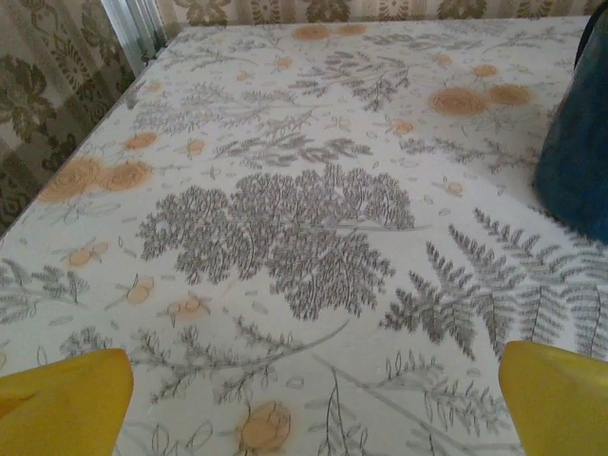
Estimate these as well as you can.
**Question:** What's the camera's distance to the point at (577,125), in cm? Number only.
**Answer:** 16.8

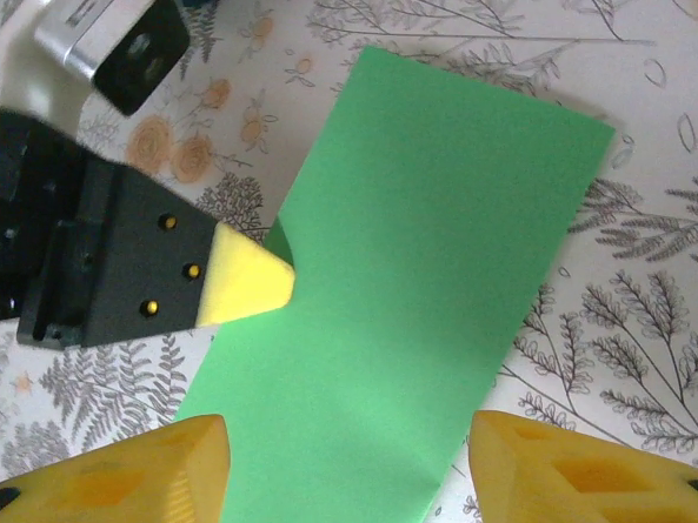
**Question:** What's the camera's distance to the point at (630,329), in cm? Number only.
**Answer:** 14.8

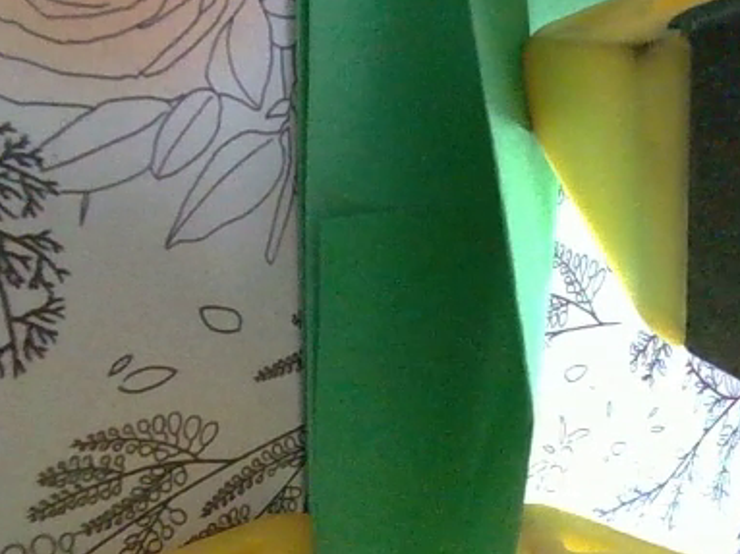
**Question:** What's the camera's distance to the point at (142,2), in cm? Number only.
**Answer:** 7.5

